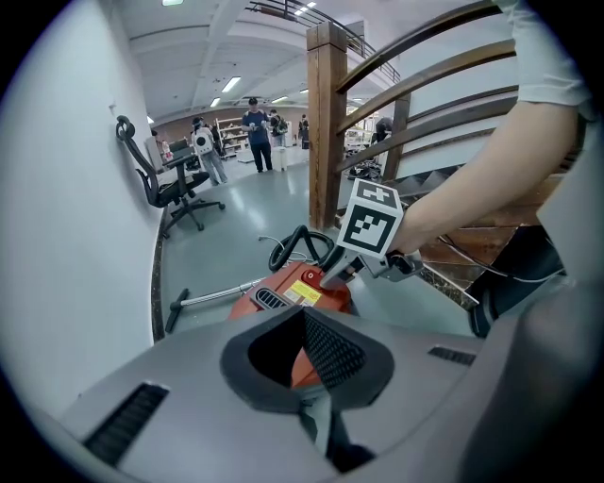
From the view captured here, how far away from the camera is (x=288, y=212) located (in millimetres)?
1330

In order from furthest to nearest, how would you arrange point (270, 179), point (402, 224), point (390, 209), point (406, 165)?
point (270, 179) → point (406, 165) → point (402, 224) → point (390, 209)

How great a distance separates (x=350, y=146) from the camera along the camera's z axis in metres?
3.519

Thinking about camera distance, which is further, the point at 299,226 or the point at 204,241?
the point at 204,241

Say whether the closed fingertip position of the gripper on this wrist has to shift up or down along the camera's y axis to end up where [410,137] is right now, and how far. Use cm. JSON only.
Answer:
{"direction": "up", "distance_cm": 45.8}

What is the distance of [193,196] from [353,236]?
1.610 meters

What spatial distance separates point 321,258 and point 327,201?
385 millimetres

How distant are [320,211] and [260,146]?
2155 mm

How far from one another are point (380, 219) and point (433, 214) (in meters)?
0.073

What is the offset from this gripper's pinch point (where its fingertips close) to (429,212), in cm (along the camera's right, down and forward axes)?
(14.9, -8.6, 3.0)

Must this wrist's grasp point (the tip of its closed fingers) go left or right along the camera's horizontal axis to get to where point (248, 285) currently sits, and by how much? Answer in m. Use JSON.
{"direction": "left", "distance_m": 0.283}

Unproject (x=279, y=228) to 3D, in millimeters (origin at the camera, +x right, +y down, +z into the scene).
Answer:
(-182, -81, 1143)

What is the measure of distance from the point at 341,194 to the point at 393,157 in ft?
2.858

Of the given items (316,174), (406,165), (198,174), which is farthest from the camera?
(406,165)

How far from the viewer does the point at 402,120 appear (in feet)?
3.807

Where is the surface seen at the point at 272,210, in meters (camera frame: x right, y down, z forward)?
(-0.295, -0.275, 1.371)

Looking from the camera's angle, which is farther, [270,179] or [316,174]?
[270,179]

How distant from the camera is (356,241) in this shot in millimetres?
172

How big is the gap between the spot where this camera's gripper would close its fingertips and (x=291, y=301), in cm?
16.6

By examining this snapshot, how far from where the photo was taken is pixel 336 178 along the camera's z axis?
0.845m

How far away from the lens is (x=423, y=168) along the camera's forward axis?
1.308 meters

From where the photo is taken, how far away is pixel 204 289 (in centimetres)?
71.9

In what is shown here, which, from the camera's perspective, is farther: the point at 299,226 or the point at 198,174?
the point at 198,174

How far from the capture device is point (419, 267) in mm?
188

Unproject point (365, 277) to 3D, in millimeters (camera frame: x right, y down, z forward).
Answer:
(367, 227, 772)

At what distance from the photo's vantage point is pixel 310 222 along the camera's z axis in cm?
111.6

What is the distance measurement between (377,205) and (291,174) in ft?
7.995
